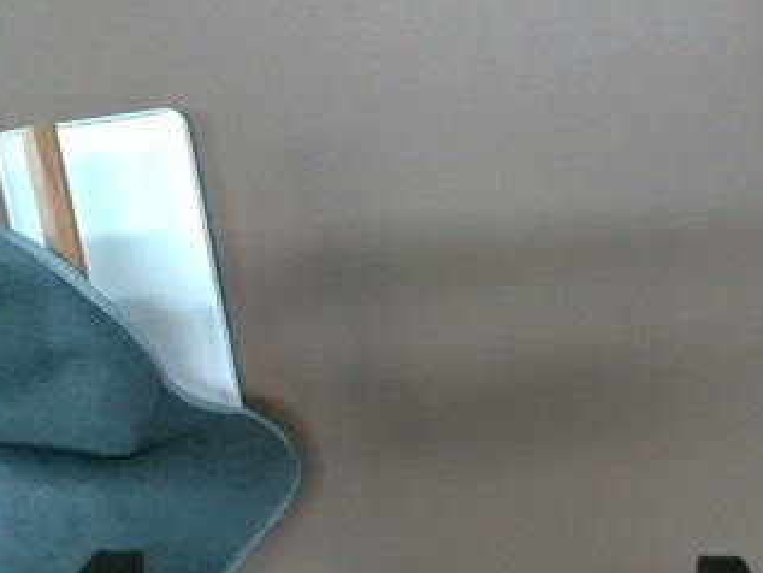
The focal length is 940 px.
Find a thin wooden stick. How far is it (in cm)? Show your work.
Position in the image: (46, 162)
Edges: (37, 124), (67, 262)
Size in the image = √((67 - 37)² + (262 - 124)²) = 141 px
Physical size ≈ 6.1 cm
Depth = focal length × physical size / size in the image = 940 × 6.1 / 141 = 40.7 cm
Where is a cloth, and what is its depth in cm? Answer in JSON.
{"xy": [68, 451], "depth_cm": 40.2}
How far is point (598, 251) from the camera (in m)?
0.50
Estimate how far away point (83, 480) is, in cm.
39.6
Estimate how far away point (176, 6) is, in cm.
49.2
